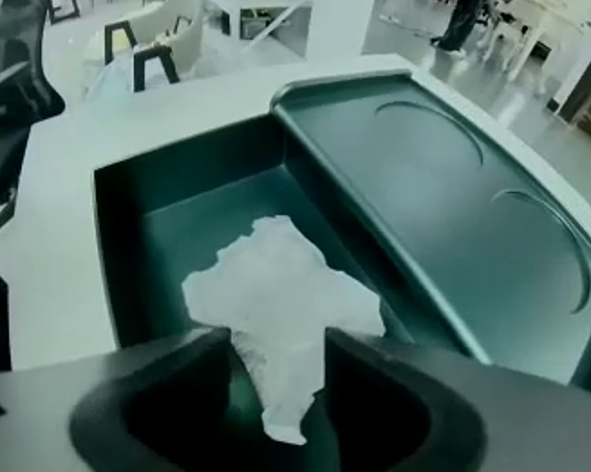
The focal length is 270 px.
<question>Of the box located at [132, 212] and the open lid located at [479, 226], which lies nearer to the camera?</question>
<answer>The open lid.</answer>
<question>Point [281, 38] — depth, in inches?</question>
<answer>70.3 in.</answer>
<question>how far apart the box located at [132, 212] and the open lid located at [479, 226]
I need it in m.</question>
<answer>0.215 m.</answer>
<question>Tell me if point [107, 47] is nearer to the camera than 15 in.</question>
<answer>No.</answer>
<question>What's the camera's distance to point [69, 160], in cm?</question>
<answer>21.4 cm.</answer>
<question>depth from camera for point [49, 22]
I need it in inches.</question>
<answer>89.7 in.</answer>
